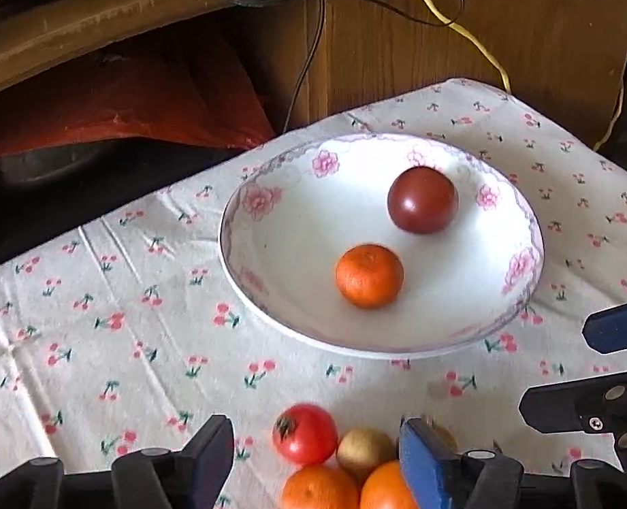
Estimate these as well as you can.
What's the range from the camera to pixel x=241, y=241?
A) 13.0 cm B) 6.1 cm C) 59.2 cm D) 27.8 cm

D

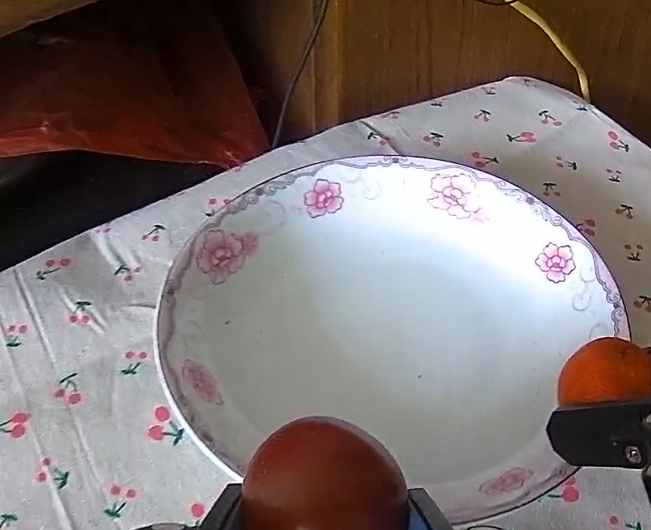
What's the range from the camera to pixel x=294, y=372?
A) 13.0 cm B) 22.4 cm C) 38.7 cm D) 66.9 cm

B

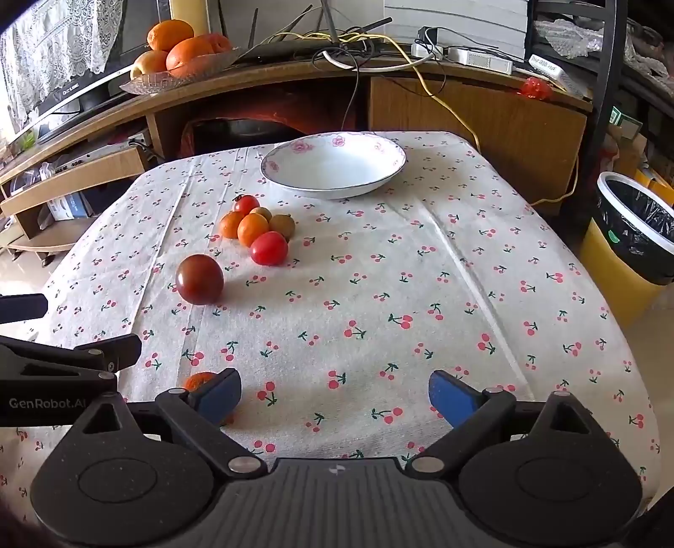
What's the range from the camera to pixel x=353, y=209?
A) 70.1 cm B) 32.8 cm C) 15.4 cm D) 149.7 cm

B

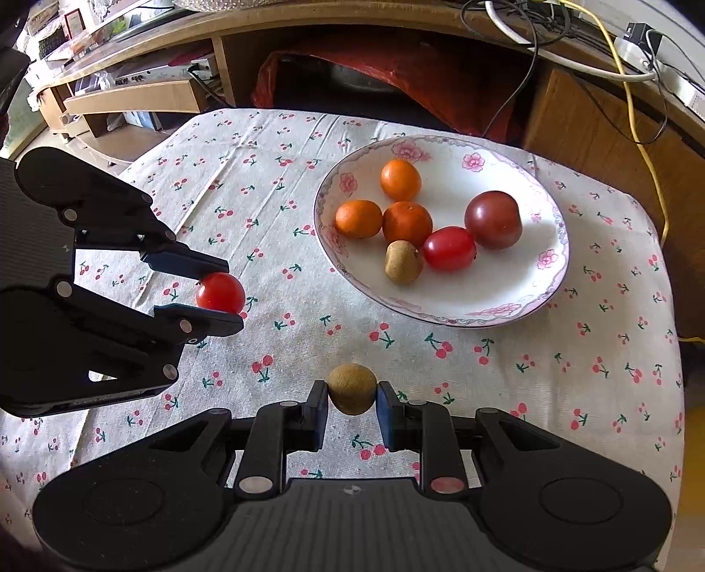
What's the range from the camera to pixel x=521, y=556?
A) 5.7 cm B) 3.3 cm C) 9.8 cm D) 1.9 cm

B

